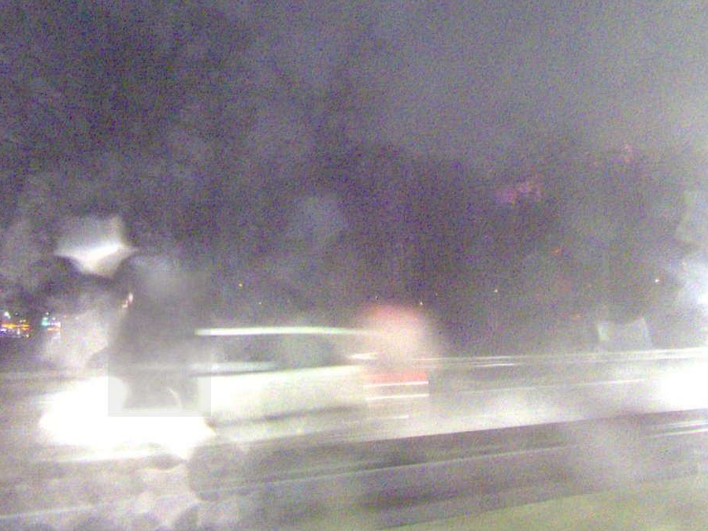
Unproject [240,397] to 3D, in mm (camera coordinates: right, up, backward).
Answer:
(-1192, -1322, -7972)

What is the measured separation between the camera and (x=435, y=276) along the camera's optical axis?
25.5m

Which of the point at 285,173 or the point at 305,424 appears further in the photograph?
the point at 285,173

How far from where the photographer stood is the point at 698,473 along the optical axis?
257 inches

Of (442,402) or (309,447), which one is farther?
(442,402)

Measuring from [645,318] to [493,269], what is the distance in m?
11.3

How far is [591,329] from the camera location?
30054 millimetres

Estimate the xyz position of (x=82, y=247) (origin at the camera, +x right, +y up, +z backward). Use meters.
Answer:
(-8.99, 0.61, -24.72)

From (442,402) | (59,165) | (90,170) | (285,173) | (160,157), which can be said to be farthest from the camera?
(160,157)

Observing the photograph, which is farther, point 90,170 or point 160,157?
point 160,157

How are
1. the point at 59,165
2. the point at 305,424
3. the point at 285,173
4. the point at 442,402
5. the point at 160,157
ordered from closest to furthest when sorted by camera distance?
the point at 305,424, the point at 442,402, the point at 59,165, the point at 285,173, the point at 160,157

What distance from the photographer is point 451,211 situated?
5211cm

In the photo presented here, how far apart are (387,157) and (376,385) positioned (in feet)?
66.7

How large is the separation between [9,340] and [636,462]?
27.7 metres

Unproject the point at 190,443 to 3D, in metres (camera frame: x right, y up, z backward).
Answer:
(-1.69, -1.76, -7.77)

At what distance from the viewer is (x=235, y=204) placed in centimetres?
2834

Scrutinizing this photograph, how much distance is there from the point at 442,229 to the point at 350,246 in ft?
83.5

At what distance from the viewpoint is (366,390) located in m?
9.18

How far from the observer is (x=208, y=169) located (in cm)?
3065

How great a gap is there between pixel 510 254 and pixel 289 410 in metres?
19.5

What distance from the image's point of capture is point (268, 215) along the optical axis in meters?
27.2

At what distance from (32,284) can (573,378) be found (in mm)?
20972

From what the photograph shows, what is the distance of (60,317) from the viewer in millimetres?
26354
